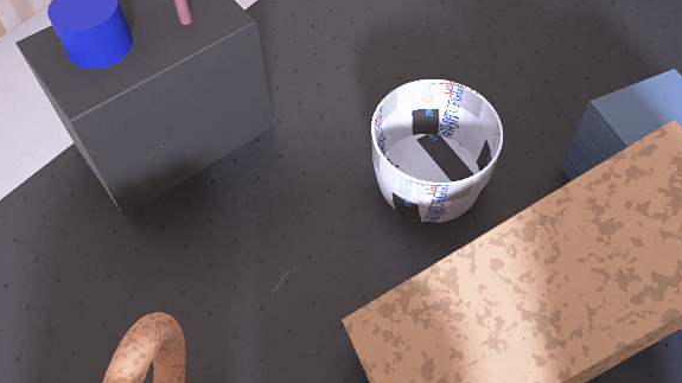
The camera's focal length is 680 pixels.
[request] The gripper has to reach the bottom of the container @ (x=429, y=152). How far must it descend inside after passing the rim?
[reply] 0.032 meters
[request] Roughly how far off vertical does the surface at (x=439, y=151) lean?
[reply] 90 deg
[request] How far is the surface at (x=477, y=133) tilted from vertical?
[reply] 6 deg
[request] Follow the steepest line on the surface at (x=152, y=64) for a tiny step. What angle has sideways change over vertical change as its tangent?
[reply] 90 deg
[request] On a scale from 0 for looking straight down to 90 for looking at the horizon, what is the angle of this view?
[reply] 31 deg
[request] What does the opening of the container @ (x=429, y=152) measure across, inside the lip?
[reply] 0.048 meters
